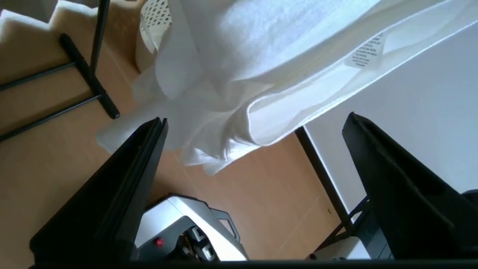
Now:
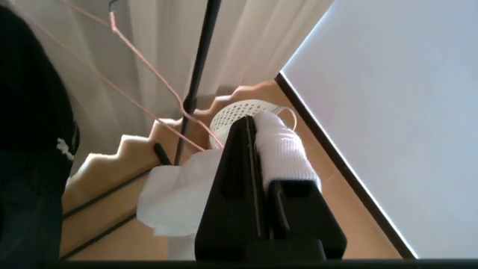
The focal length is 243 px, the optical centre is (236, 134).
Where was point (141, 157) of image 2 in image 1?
[40, 50]
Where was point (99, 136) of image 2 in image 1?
out of view
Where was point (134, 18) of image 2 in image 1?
out of view
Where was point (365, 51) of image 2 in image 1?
out of view
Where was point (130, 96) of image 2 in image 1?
out of view
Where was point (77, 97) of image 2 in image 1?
out of view
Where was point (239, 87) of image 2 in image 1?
out of view
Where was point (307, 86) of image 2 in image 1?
out of view
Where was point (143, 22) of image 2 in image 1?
out of view
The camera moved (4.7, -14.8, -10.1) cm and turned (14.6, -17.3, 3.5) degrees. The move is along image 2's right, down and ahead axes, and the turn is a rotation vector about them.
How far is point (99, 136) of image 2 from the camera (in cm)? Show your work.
Match in image 1: out of view, so can't triangulate
Depth by eye ≈ 112.6 cm
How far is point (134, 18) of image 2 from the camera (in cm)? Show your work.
Match in image 1: out of view, so can't triangulate
Depth by eye ≈ 67.1 cm
